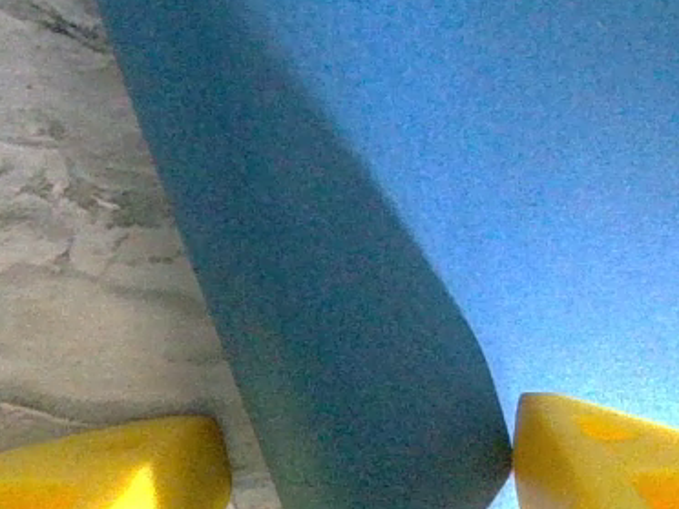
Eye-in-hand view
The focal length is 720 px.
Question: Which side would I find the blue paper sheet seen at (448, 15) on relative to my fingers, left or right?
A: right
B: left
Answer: A

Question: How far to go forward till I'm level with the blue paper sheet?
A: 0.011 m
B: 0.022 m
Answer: A

